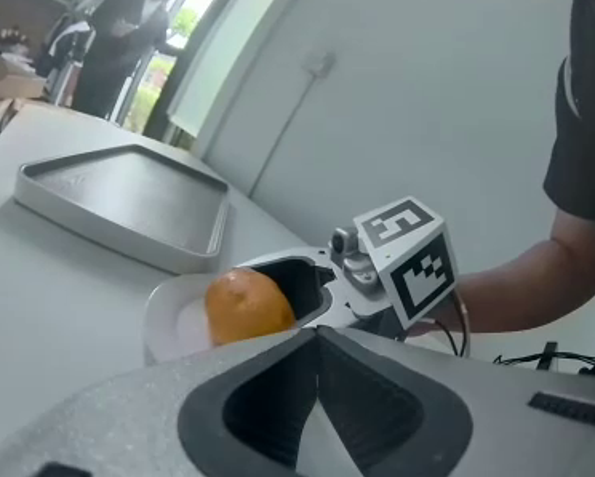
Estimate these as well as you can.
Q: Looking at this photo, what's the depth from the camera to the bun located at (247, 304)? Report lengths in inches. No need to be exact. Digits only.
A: 7
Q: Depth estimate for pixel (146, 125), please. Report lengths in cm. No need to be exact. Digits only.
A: 158
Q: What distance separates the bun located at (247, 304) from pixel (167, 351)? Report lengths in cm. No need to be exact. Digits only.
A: 7
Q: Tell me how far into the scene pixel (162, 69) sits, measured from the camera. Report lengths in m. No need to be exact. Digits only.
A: 1.58
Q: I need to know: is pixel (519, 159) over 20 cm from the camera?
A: yes
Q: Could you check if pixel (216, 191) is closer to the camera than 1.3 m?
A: yes
